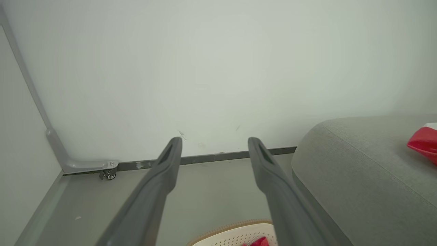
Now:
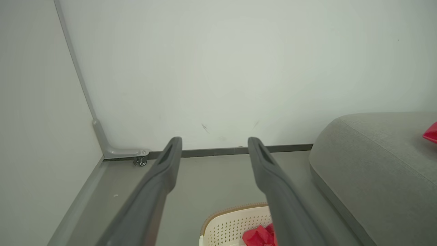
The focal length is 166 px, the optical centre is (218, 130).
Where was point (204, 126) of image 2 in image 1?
[181, 133]
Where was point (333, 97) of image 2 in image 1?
[313, 101]
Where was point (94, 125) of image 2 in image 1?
[48, 135]
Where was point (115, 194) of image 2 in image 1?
[77, 217]
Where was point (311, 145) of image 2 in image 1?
[294, 149]
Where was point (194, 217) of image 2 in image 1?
[171, 238]
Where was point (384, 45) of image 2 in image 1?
[362, 50]
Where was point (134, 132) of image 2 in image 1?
[99, 141]
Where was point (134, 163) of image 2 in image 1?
[101, 177]
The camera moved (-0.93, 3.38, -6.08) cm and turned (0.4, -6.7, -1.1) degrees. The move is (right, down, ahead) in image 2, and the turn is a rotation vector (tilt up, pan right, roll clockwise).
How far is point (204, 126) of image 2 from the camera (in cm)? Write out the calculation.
Match in image 1: (181, 133)
Lens distortion: small
With the camera's turn undone = (181, 133) rotated by (-0.4, 6.7, 1.1) degrees = (201, 134)
Shift in y = 134 − 126 = 8 px, too small to triangulate
Depth by eye ≈ 81.8 cm
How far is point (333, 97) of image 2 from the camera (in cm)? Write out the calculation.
Match in image 1: (313, 101)
Lens distortion: small
With the camera's turn undone = (313, 101) rotated by (-0.4, 6.7, 1.1) degrees = (341, 102)
Shift in x = 341 − 333 = 8 px, too small to triangulate
Depth by eye ≈ 81.1 cm
